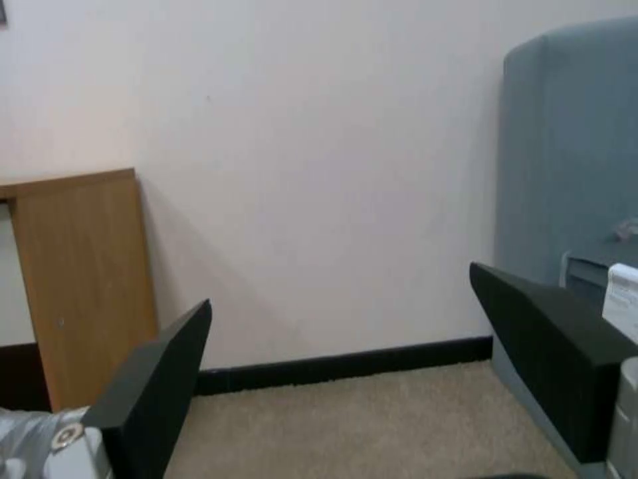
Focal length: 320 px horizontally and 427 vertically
Operator: How far is point (120, 222) from where the picture was taken? Reply in plain English.
Robot: Point (120, 222) lies at roughly 635 mm from the camera.
Operator: Of point (145, 177) and point (612, 126), which is a longer way from the camera? Reply in plain English.
Robot: Between point (145, 177) and point (612, 126), the more distant from the lens is point (145, 177).
Operator: Report the depth value at point (223, 422). Reply in plain English.
Robot: The range from the camera to point (223, 422) is 723 mm.
